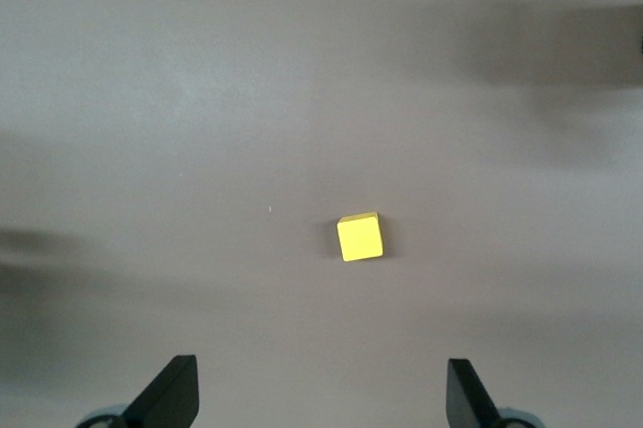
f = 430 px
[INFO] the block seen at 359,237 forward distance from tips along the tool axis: 14.3 inches
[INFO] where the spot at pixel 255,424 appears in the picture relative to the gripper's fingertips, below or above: below
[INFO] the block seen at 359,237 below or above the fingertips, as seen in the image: above
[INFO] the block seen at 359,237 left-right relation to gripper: right
